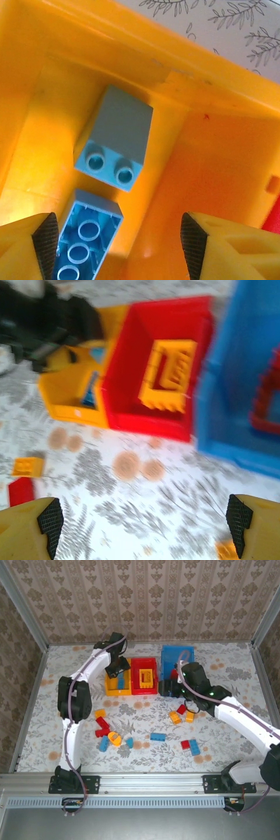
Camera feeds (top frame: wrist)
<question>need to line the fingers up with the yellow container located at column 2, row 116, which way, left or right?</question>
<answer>Left</answer>
